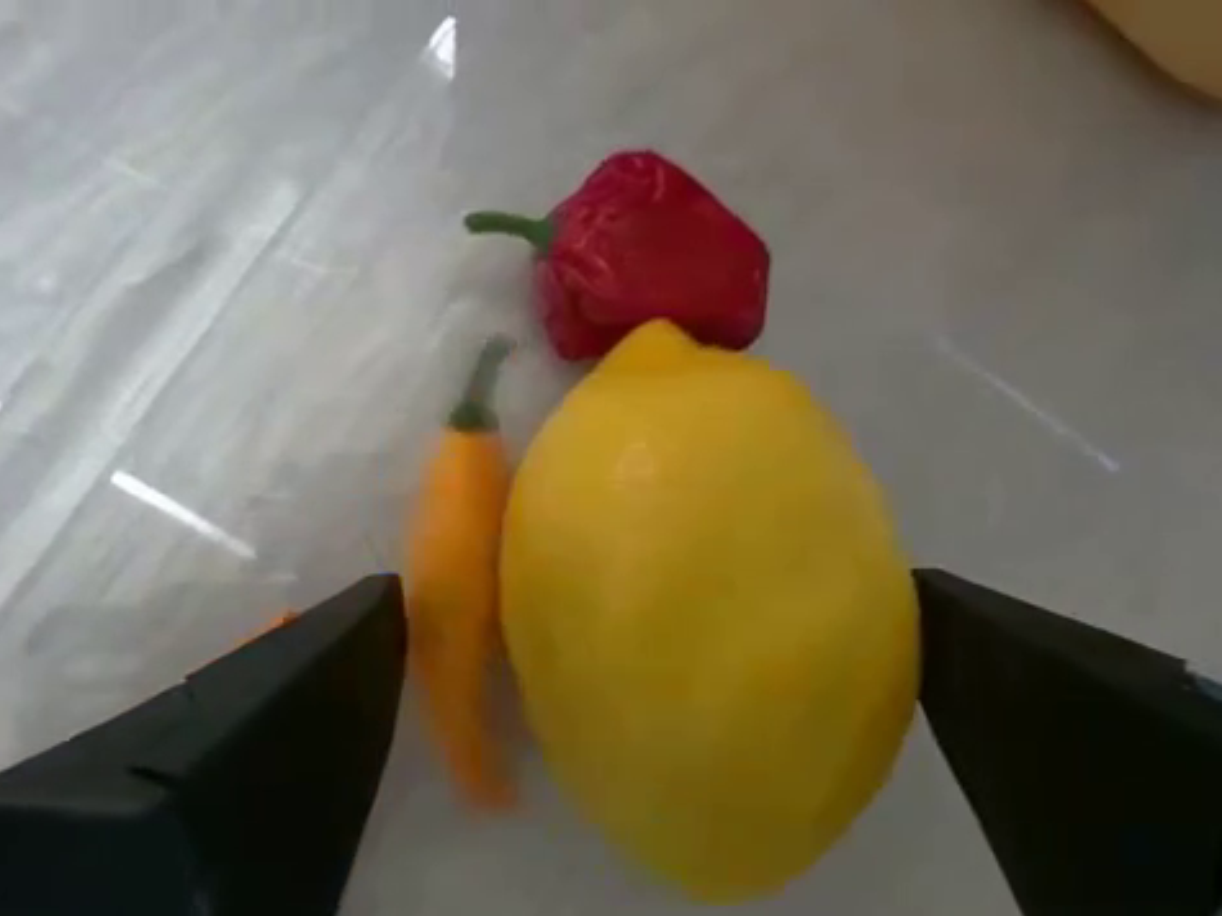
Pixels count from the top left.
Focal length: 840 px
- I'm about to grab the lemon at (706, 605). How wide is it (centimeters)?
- Best guess: 5 cm.
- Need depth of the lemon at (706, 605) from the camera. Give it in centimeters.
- The depth is 8 cm.
